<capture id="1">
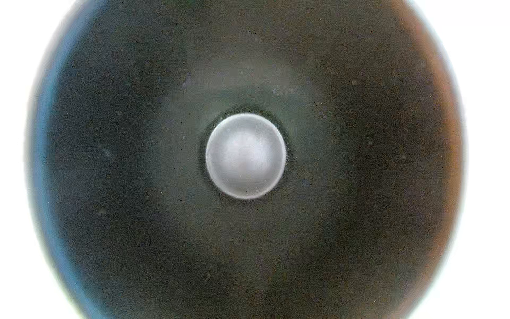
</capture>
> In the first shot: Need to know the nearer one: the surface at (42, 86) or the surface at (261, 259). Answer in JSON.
{"answer": "surface at (42, 86)"}
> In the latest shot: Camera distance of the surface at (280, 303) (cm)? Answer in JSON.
{"answer_cm": 8.1}
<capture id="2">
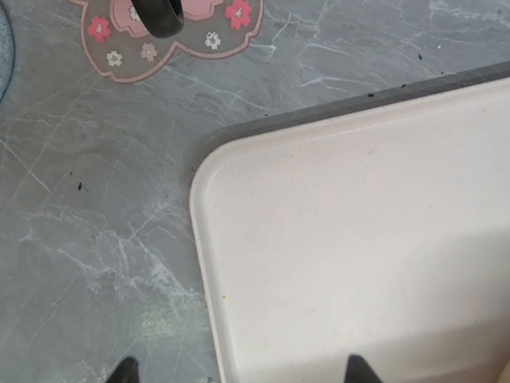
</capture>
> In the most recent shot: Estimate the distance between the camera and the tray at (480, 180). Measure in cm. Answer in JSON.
{"answer_cm": 23.0}
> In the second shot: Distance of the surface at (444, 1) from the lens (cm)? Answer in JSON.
{"answer_cm": 22.9}
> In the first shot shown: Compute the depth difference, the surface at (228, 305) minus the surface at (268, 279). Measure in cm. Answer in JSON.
{"answer_cm": -3.2}
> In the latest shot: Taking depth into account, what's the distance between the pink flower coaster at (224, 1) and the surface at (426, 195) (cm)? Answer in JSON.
{"answer_cm": 16.6}
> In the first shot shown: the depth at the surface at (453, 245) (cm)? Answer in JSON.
{"answer_cm": 7.5}
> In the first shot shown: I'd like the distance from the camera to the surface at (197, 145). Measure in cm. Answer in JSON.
{"answer_cm": 13.5}
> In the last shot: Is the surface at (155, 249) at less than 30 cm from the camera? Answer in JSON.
{"answer": true}
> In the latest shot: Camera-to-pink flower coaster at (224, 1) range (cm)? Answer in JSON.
{"answer_cm": 23.5}
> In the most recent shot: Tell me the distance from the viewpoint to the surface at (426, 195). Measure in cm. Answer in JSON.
{"answer_cm": 23.2}
